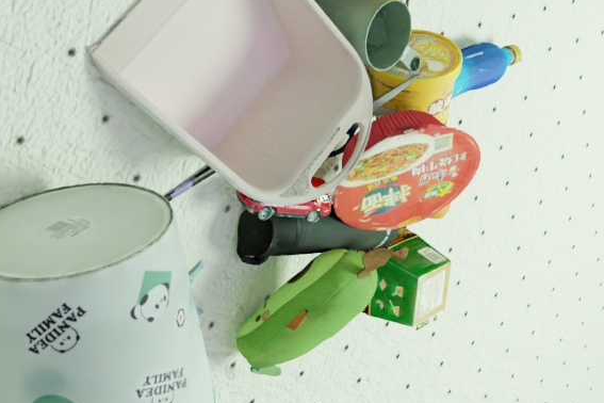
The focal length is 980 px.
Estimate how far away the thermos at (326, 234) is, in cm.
123.4
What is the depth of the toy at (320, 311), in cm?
119.3
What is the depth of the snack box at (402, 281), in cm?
137.9
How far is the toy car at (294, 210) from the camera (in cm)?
113.1
